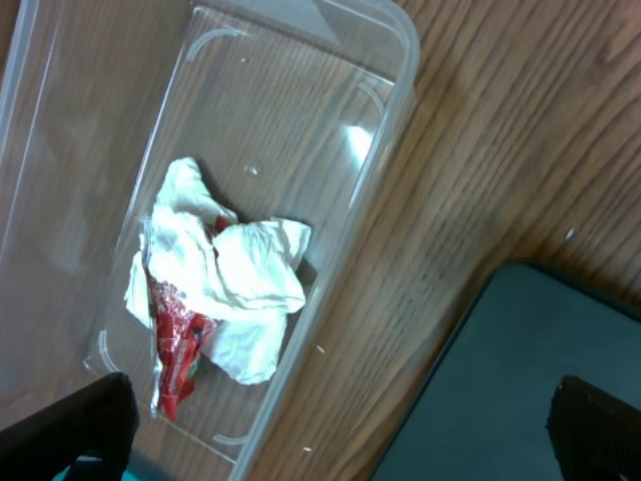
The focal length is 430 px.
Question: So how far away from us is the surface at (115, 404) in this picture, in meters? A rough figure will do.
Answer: about 0.09 m

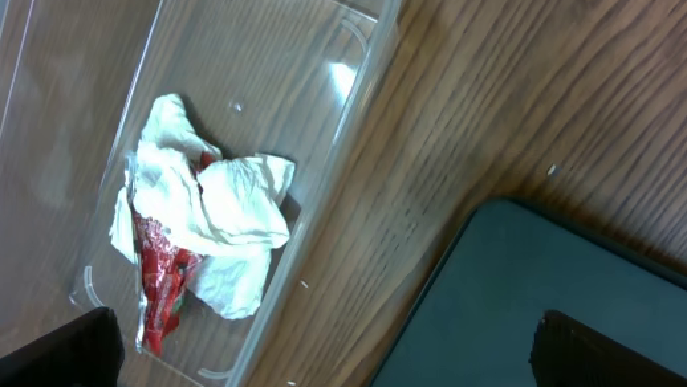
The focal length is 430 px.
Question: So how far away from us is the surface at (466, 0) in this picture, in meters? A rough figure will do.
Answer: about 0.24 m

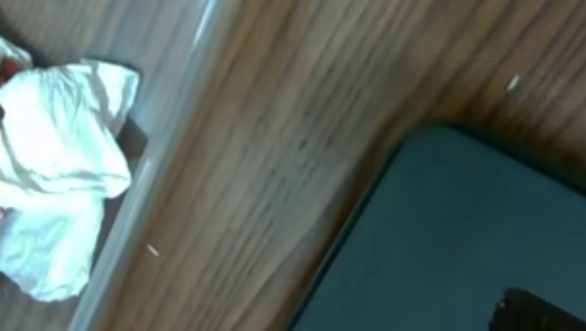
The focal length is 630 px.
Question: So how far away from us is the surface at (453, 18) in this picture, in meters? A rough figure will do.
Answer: about 0.26 m

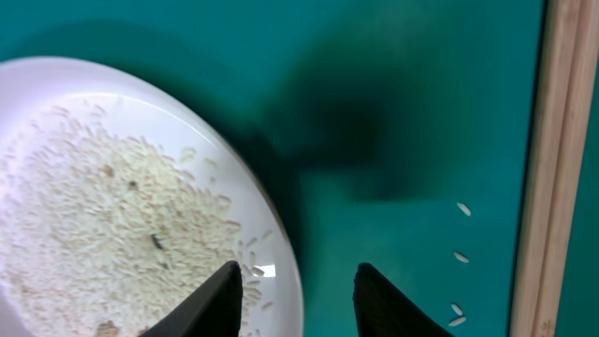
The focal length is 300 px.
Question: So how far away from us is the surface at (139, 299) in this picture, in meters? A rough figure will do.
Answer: about 0.15 m

